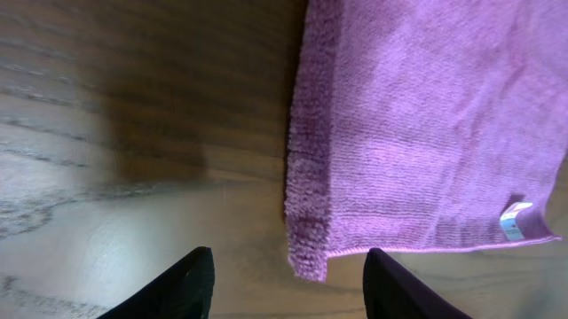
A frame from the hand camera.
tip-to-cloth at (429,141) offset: 8.6 centimetres to the right; 0.7 centimetres up; 8.9 centimetres forward.
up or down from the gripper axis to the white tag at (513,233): Down.
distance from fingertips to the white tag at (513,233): 23.9 centimetres.
